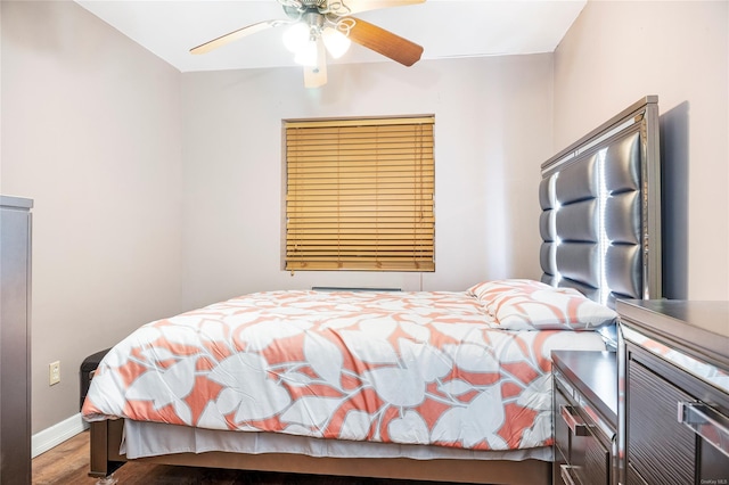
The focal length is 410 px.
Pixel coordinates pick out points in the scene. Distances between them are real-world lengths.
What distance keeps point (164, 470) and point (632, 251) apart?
2.35 m

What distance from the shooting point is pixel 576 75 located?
107 inches

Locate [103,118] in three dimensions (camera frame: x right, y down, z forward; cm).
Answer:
(-176, -83, 275)

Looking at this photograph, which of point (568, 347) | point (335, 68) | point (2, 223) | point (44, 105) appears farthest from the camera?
point (335, 68)

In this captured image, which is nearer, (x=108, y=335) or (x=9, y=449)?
(x=9, y=449)

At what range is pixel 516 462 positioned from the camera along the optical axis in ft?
5.20

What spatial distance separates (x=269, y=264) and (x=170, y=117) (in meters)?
1.51

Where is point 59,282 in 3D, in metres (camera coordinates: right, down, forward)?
(-1.79, 0.24, 2.40)

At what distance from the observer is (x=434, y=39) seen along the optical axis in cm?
301

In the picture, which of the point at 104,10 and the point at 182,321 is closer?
the point at 182,321

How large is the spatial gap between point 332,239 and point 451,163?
3.91 ft

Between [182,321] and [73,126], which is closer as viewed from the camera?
[182,321]

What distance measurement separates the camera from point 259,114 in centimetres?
355

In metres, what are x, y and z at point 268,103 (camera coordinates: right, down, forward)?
(-0.83, -1.21, 3.54)

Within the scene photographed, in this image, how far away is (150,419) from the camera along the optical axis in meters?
1.66

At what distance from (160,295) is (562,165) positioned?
10.3ft

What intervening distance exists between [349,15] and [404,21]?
84 centimetres

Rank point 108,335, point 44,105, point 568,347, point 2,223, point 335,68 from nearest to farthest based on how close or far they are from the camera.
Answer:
point 2,223 → point 568,347 → point 44,105 → point 108,335 → point 335,68

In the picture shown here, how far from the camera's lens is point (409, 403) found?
5.14ft

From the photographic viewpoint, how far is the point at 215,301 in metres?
3.62

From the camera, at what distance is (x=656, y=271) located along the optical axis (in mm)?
1524

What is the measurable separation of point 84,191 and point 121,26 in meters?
1.21

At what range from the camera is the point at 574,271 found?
2.21 m
